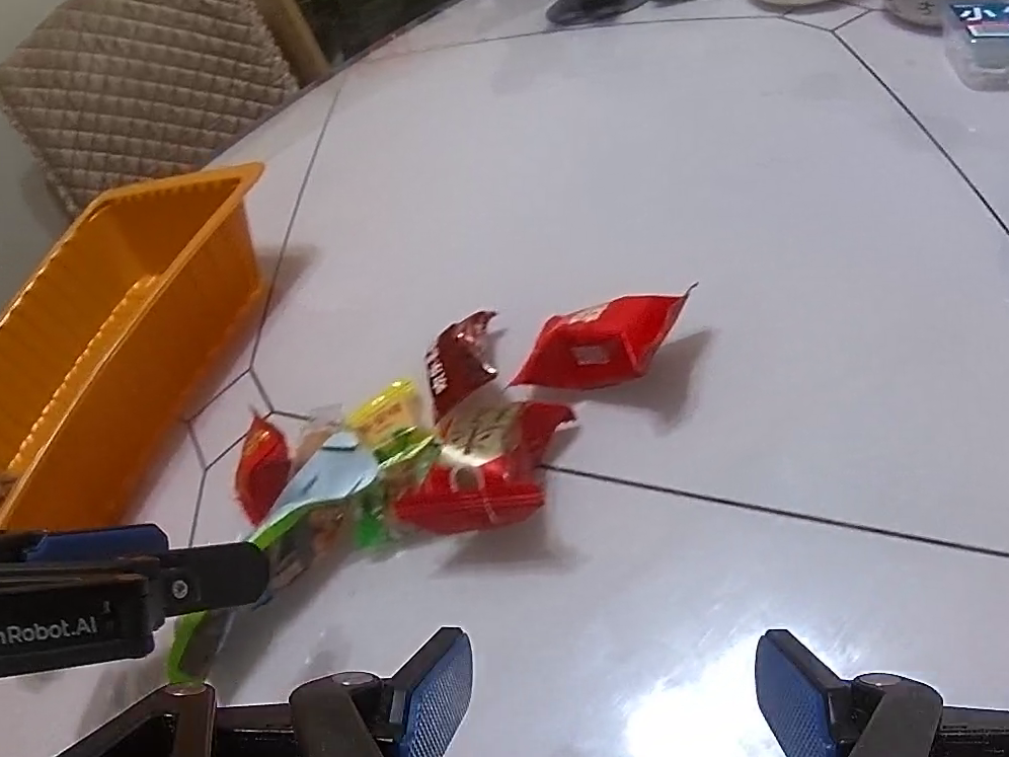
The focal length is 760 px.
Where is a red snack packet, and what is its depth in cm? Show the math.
Location: (601, 345)
Edge pixels: (592, 307), (610, 384)
Size in the image = sqrt((610 - 592)^2 + (384 - 307)^2) = 79 px
Real size: about 2.9 cm
Distance from the camera = focal length * real size / size in the image = 760 * 2.9 / 79 = 27.9 cm
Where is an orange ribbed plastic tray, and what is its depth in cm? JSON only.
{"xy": [105, 395], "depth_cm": 30.9}
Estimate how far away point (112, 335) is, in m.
0.442
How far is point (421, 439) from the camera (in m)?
0.289
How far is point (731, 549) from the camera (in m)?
0.240
